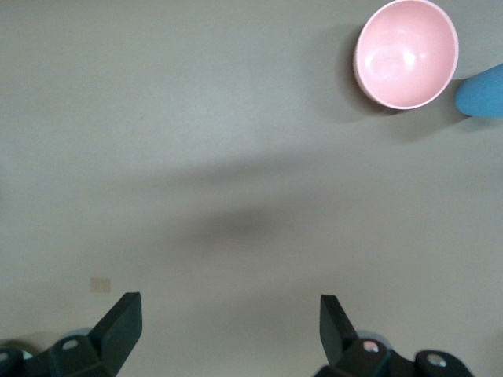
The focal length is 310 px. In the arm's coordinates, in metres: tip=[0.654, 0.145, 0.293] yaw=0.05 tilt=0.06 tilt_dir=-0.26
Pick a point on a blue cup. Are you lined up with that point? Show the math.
Blue cup: at (479, 96)
Going straight down, the gripper lands at: (232, 202)
Error right in the image ~ 0.337 m
Error up in the image ~ 0.149 m
Image right, in the arm's axes = (cos(yaw), sin(yaw)) = (cos(0.05), sin(0.05)) = (0.999, 0.050)
Image up, in the arm's axes = (-sin(yaw), cos(yaw)) = (-0.050, 0.999)
Move = error right * image right + error up * image up = 0.337 * (0.999, 0.050) + 0.149 * (-0.050, 0.999) = (0.329, 0.166) m
New position = tip + move = (0.654, 0.145) + (0.329, 0.166) = (0.983, 0.311) m
Length of the move = sqrt(0.329**2 + 0.166**2) = 0.369 m
Lined up (within 0.02 m)? 0.369 >= 0.02, so no
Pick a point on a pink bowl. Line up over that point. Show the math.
Pink bowl: at (407, 46)
Going straight down, the gripper lands at: (232, 202)
Error right in the image ~ 0.249 m
Error up in the image ~ 0.222 m
Image right, in the arm's axes = (cos(yaw), sin(yaw)) = (cos(0.05), sin(0.05)) = (0.999, 0.050)
Image up, in the arm's axes = (-sin(yaw), cos(yaw)) = (-0.050, 0.999)
Move = error right * image right + error up * image up = 0.249 * (0.999, 0.050) + 0.222 * (-0.050, 0.999) = (0.238, 0.234) m
New position = tip + move = (0.654, 0.145) + (0.238, 0.234) = (0.892, 0.379) m
Length of the move = sqrt(0.238**2 + 0.234**2) = 0.334 m
Lined up to begin with (within 0.02 m)? 0.334 >= 0.02, so no
